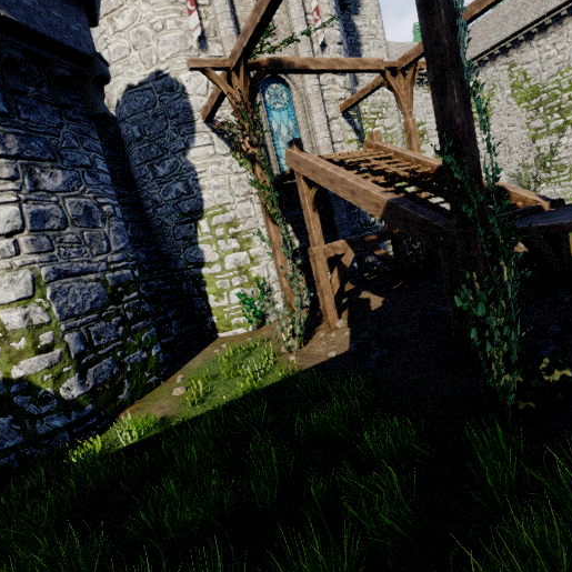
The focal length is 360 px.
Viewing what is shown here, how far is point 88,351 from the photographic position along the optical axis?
8068 mm

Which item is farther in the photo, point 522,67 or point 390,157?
point 522,67

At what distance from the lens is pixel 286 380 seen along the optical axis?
809 centimetres

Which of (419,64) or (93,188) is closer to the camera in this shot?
(93,188)

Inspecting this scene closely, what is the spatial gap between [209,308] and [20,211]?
280 inches

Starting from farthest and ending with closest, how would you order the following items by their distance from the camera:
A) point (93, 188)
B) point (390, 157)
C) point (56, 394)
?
point (390, 157) > point (93, 188) > point (56, 394)

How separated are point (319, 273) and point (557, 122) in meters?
28.1

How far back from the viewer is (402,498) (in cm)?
370

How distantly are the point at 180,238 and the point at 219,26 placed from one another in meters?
7.37

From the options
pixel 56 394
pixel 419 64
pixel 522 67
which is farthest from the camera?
pixel 522 67

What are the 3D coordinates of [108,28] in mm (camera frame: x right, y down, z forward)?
(-6132, -8940, 12502)

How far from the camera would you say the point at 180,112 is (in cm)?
1228

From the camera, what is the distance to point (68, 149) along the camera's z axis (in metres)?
8.42

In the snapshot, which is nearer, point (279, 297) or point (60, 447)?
point (60, 447)

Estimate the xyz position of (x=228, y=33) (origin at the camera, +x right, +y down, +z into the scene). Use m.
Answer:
(-1.94, -8.56, 12.04)

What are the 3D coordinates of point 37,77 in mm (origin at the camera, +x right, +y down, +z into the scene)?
(-5432, -4581, 8001)

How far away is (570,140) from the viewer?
25.7 m

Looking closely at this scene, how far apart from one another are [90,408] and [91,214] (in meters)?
4.42

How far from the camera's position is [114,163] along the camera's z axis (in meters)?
13.9

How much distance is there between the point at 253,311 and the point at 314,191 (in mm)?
5315

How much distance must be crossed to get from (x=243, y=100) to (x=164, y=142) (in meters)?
4.92

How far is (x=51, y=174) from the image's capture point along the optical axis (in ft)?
26.1

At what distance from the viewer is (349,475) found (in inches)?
167
